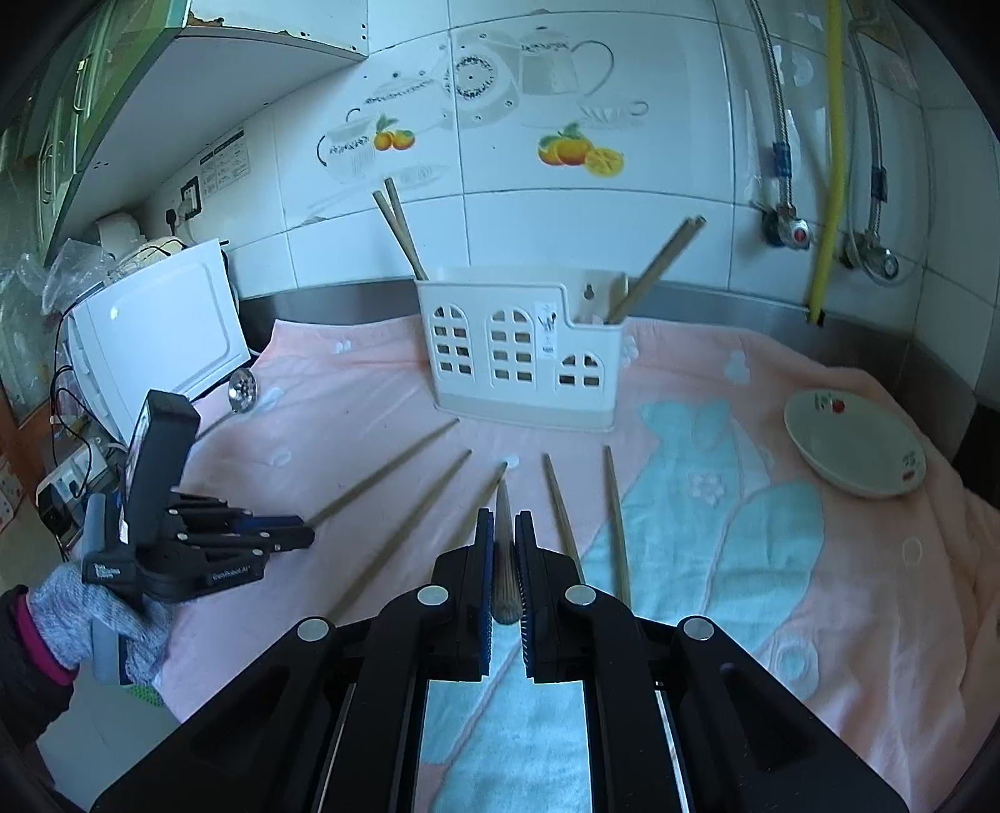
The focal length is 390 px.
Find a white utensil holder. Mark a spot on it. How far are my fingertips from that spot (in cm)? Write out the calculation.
Where the fingertips would meet: at (502, 531), depth ≈ 12.9 cm
White utensil holder: at (522, 345), depth ≈ 33.4 cm
Ahead = object depth − fingertip depth = 33.4 − 12.9 = 20.5 cm
Right of the fingertips ≈ 2.0 cm
Down from the fingertips ≈ -10.7 cm
Total distance = √(ahead² + right² + down²) = √(20.5² + 2.0² + (-10.7)²) = 23.2 cm
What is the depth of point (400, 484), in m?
0.32
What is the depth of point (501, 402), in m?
0.38
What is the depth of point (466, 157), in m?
0.39
